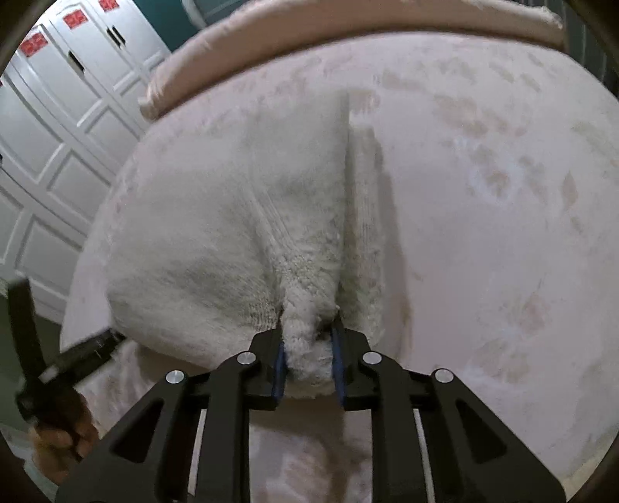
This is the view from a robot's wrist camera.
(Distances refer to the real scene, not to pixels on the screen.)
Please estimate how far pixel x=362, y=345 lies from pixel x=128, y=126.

166.8cm

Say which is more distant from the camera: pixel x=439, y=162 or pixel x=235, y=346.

Pixel x=439, y=162

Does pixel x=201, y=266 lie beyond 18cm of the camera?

No

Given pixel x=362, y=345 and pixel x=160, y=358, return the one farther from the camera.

Pixel x=160, y=358

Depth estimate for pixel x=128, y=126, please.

99.5cm

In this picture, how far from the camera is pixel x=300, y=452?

12.2cm

